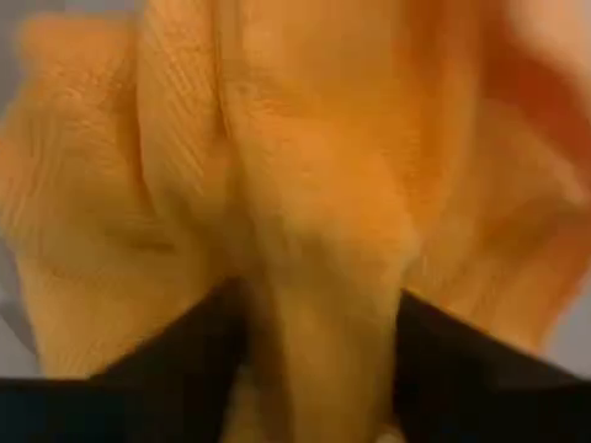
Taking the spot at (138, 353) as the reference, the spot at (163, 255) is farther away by thirty-one millimetres.
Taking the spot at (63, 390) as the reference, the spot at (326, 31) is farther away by sixty-one millimetres.
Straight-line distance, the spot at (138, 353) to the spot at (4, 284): sixty-eight millimetres.
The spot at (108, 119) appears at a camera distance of eighty-six millimetres.
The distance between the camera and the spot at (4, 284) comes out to one hundred three millimetres.
